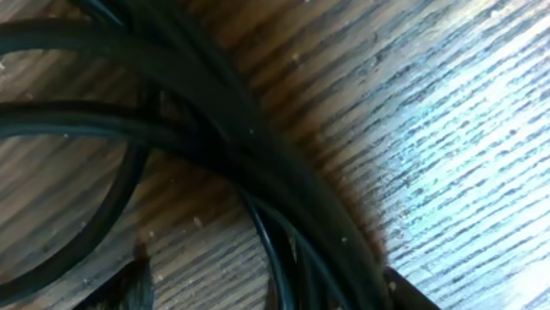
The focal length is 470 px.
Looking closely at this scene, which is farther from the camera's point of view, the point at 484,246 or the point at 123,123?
the point at 484,246

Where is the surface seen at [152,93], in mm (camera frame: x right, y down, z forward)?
(-20, -10, 74)

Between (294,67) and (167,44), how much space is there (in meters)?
0.02

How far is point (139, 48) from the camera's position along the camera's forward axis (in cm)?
6.8

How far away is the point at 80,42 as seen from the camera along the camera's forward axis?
0.07 m

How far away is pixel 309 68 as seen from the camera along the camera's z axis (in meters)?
0.08

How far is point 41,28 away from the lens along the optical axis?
69 millimetres

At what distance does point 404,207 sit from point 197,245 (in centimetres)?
4.0

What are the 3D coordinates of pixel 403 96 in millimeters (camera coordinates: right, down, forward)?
(22, -10, 80)

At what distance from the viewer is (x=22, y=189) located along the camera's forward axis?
8.6cm

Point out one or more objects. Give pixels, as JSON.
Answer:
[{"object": "cables", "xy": [20, 48]}]

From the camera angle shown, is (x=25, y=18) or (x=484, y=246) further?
(x=484, y=246)

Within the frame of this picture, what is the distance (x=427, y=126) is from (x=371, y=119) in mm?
10

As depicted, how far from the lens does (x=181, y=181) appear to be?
0.09 metres

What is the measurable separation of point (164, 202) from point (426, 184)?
4.9 centimetres

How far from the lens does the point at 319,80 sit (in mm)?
78

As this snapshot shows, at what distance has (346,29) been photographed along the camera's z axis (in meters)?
0.07
